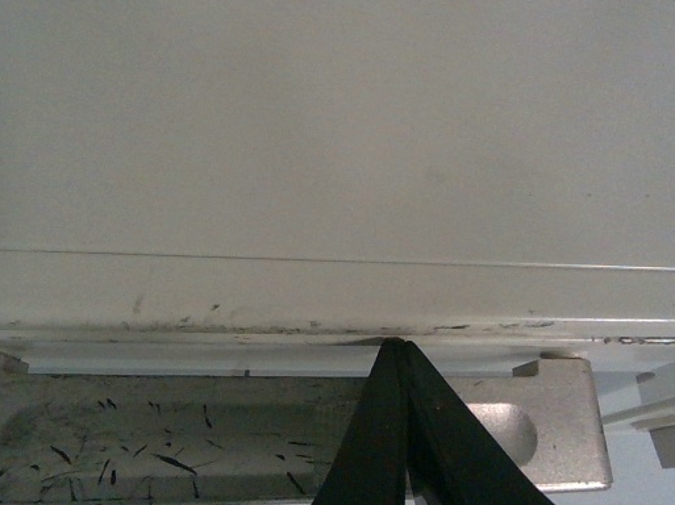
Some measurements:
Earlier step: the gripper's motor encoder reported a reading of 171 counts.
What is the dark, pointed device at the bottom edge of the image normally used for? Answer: It is normally used for gripping and manipulating objects.
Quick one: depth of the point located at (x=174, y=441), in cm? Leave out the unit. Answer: 9.0
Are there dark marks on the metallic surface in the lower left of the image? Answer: Yes, there are.
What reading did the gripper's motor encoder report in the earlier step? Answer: The motor encoder reported a reading of 171 counts.
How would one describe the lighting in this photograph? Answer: Rather dim and muted
